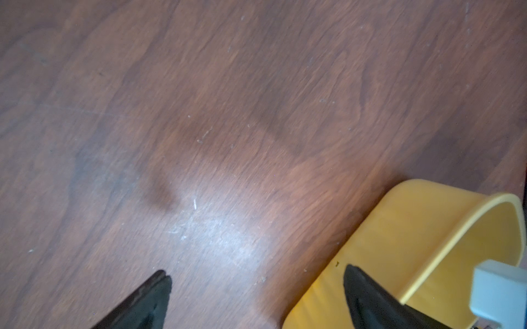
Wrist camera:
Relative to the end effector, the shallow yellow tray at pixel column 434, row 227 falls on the right.
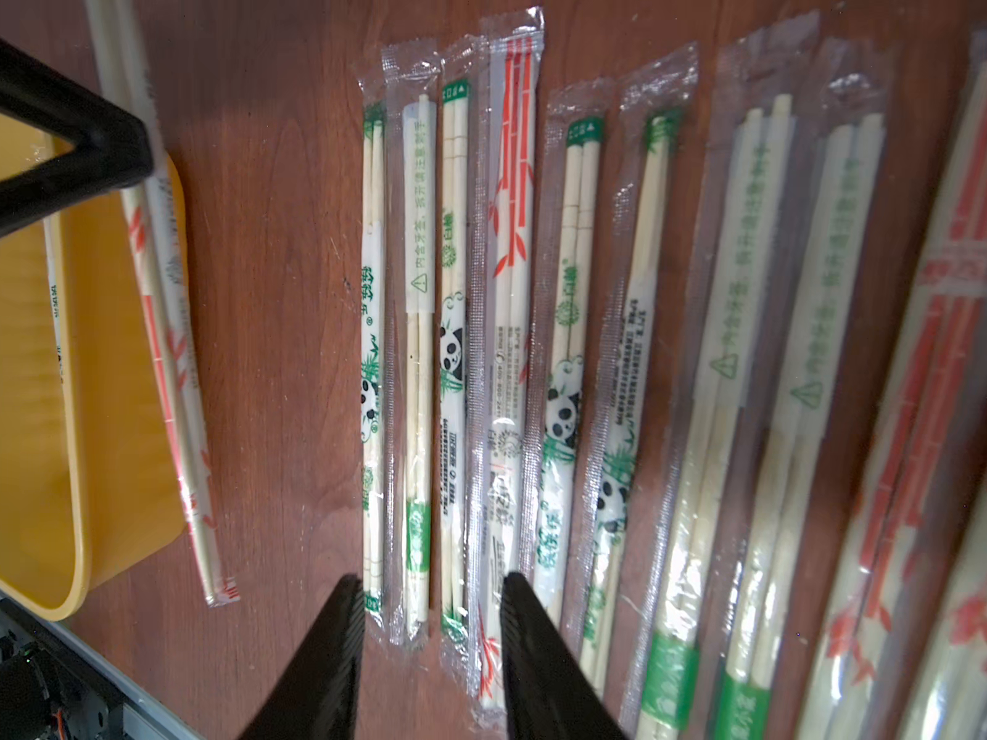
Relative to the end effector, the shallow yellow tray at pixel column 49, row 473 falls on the left.
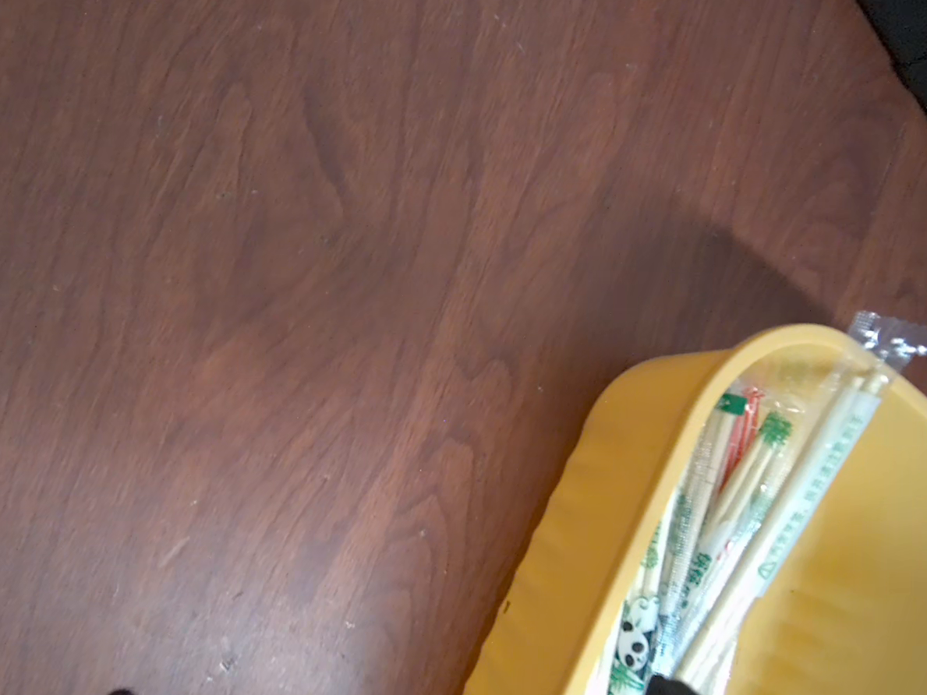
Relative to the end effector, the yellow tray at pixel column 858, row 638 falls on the right.
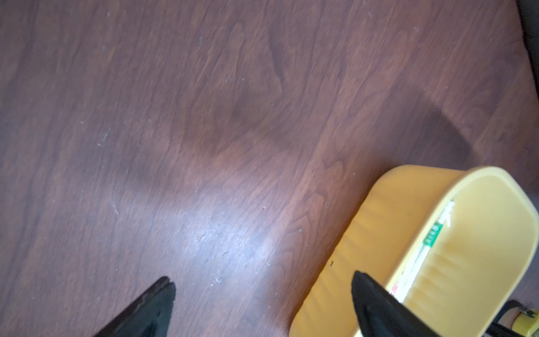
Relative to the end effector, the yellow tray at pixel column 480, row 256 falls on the right.
